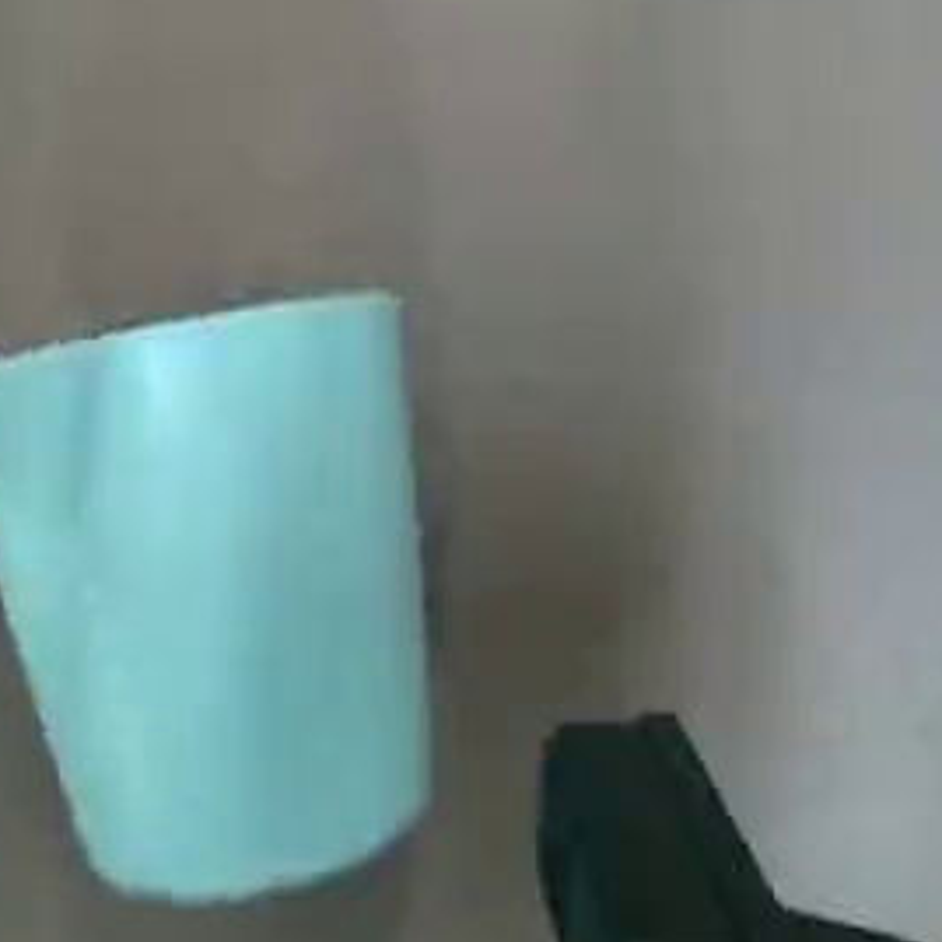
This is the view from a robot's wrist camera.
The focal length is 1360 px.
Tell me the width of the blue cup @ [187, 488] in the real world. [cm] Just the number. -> 6.3
